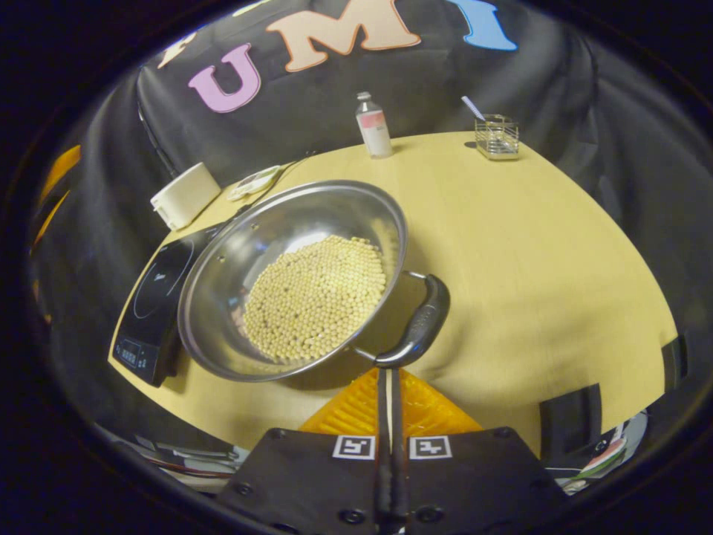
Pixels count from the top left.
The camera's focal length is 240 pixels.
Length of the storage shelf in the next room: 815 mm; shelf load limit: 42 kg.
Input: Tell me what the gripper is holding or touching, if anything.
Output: The gripper appears to be holding the black handle of the metal pan.
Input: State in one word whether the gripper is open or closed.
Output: Closed
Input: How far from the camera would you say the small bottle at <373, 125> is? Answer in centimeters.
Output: 44.5
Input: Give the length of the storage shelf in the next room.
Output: The storage shelf in the next room is 815 mm long.
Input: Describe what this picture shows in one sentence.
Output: A robot gripper is at the handle of a metal pan full of small round pale beads or beans, above a light wooden table with a black cooktop, a bottle and a small wire basket.
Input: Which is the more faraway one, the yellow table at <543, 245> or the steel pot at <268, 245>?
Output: steel pot
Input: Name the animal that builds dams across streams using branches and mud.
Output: The beaver builds dams across streams using branches and mud.
